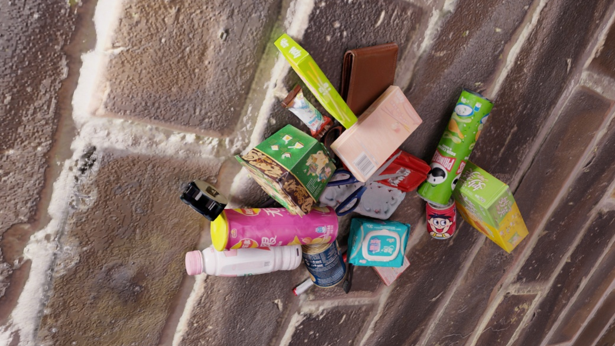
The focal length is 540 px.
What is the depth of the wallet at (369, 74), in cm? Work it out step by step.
Edges: (360, 47), (360, 115)
Physical size across the view ~ 11.5 cm
Apparent size = 115 - 47 = 68 px
Depth = focal length * physical size / apparent size = 540 * 11.5 / 68 = 91.3 cm
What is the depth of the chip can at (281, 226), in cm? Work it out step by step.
Edges: (210, 230), (338, 221)
Physical size across the view ~ 22.2 cm
Apparent size = sqrt((338 - 210)**2 + (230 - 221)**2) = 128 px
Depth = focal length * physical size / apparent size = 540 * 22.2 / 128 = 93.7 cm
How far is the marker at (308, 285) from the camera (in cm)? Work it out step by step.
Edges: (293, 293), (346, 258)
Physical size across the view ~ 13.3 cm
Apparent size = sqrt((346 - 293)**2 + (293 - 258)**2) = 64 px
Depth = focal length * physical size / apparent size = 540 * 13.3 / 64 = 112.2 cm
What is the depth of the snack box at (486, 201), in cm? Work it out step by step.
Edges: (458, 181), (528, 234)
Physical size across the view ~ 19.3 cm
Apparent size = sqrt((528 - 458)**2 + (234 - 181)**2) = 88 px
Depth = focal length * physical size / apparent size = 540 * 19.3 / 88 = 118.4 cm
